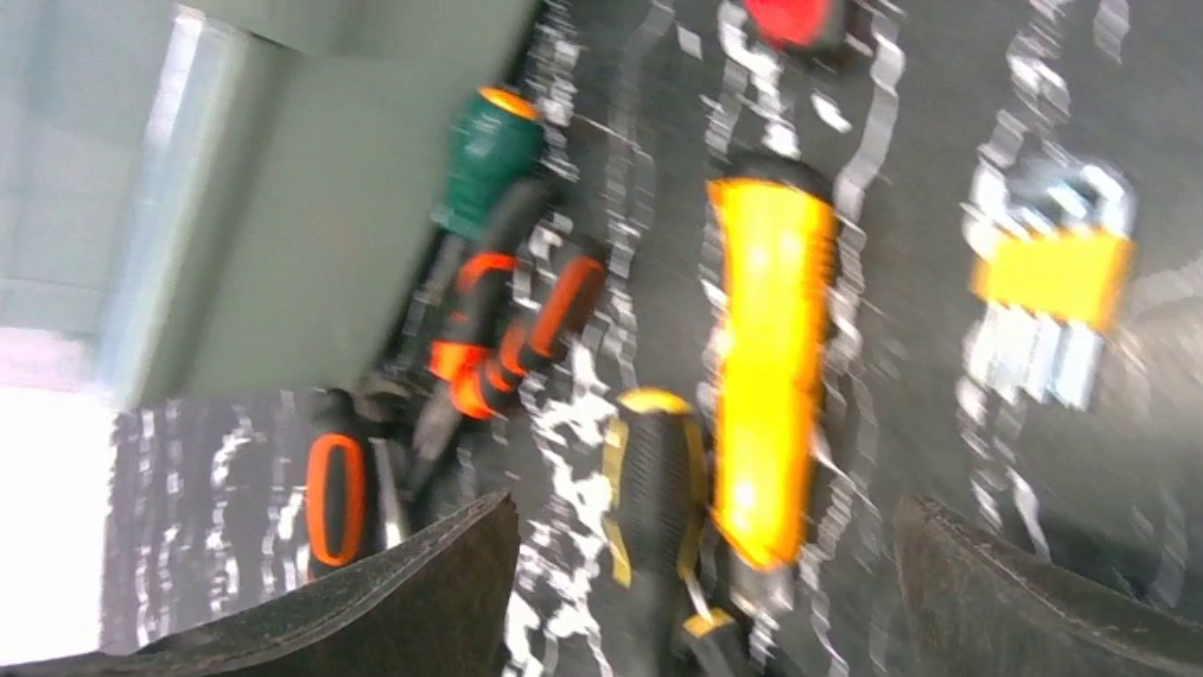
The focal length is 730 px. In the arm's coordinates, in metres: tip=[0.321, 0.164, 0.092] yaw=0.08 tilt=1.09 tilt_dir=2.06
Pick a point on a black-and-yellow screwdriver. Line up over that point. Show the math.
Black-and-yellow screwdriver: pixel (655, 465)
Going straight down, the gripper lands at: (876, 493)
Error right in the picture ≈ -0.058 m
Error up in the picture ≈ 0.009 m
Picture right, in the arm's axes = (cos(yaw), sin(yaw)) = (cos(0.08), sin(0.08)) = (0.997, 0.080)
Picture up, in the arm's axes = (-sin(yaw), cos(yaw)) = (-0.080, 0.997)
Move = error right × picture right + error up × picture up = -0.058 × (0.997, 0.080) + 0.009 × (-0.080, 0.997) = (-0.059, 0.004) m
Goal = tip + move = (0.321, 0.164) + (-0.059, 0.004) = (0.262, 0.168) m
Length of the move = √((-0.059)² + 0.004²) = 0.059 m
Already lined up (within 0.02 m)? 0.059 ≥ 0.02, so no
